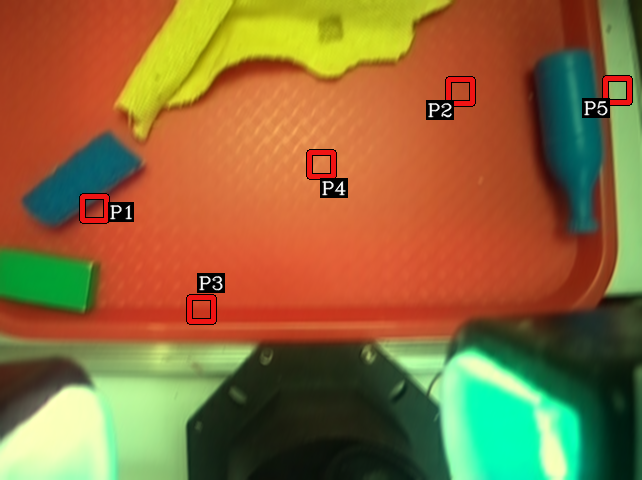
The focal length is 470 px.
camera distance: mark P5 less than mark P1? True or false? false
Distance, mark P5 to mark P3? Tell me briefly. The distance is about 0.343 metres.
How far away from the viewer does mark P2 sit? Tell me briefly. About 0.328 metres from the camera.
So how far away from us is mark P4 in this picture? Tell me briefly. It's about 0.317 metres away.
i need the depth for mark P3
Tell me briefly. It's 0.303 metres away.
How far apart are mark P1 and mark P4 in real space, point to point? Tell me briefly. Best guess: 0.156 metres.
